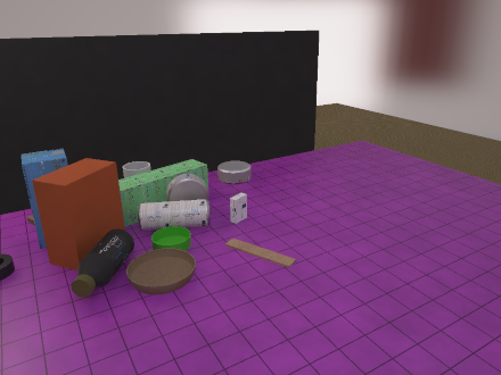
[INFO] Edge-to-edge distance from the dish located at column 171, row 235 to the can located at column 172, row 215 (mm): 10
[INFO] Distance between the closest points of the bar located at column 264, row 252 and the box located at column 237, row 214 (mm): 62
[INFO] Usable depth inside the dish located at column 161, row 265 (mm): 14
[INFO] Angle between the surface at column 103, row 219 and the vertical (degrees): 0
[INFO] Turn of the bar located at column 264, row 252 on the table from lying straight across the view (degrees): 34
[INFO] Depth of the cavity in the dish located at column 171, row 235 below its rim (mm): 18
